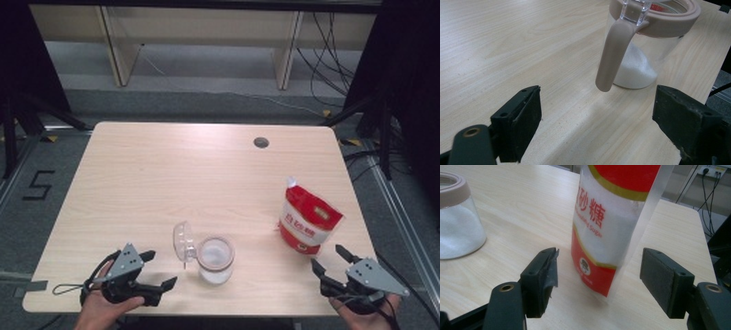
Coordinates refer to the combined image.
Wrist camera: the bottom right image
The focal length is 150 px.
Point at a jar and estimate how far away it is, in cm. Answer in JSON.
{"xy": [457, 219], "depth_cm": 18.5}
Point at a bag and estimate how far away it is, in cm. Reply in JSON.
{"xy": [611, 223], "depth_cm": 12.7}
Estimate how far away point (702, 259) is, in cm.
29.0
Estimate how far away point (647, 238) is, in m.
0.318
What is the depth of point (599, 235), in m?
0.144
